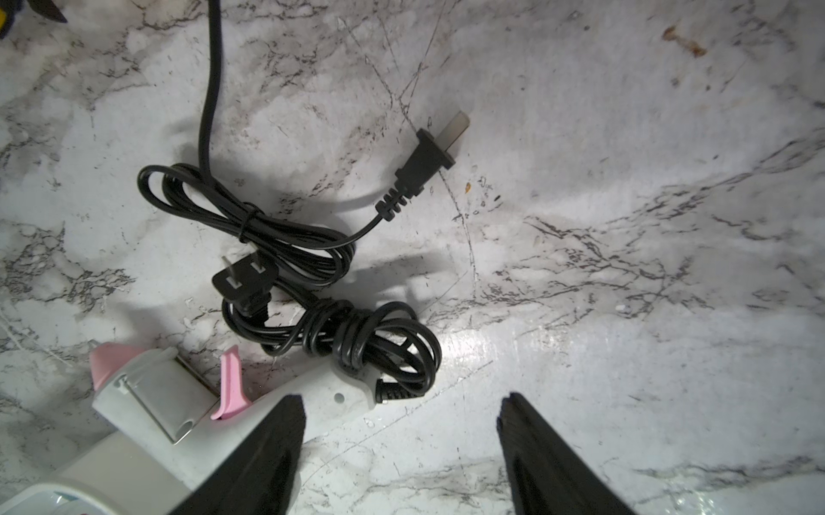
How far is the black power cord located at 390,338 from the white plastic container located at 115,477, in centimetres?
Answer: 18.3cm.
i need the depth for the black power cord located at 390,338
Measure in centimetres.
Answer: 17.4cm.
